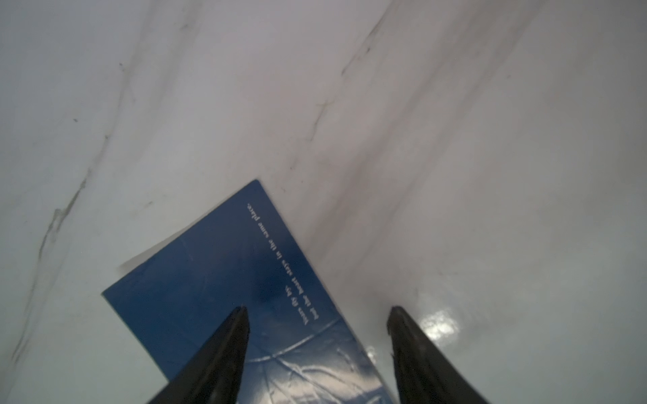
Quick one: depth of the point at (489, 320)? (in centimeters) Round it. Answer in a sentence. It's roughly 9 cm from the lens.
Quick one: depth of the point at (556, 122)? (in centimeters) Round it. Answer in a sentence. It's roughly 8 cm from the lens.
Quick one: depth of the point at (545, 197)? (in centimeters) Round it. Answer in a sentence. It's roughly 9 cm from the lens.
